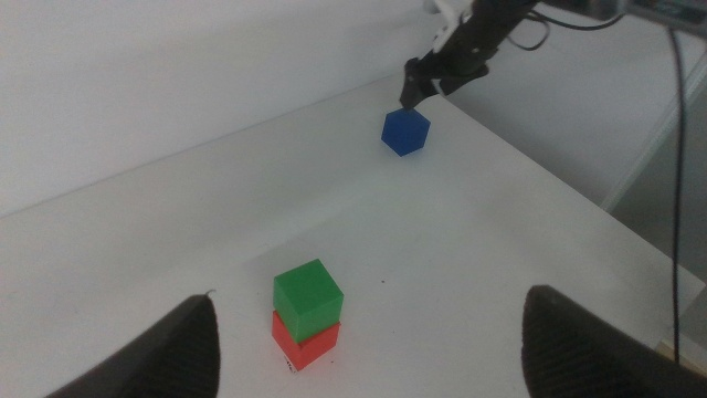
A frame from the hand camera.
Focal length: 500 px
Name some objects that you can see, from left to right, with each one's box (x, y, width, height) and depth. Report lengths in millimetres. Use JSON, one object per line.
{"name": "red cube", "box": [272, 311, 68, 59], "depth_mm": 504}
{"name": "green cube", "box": [274, 260, 70, 83], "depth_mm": 463}

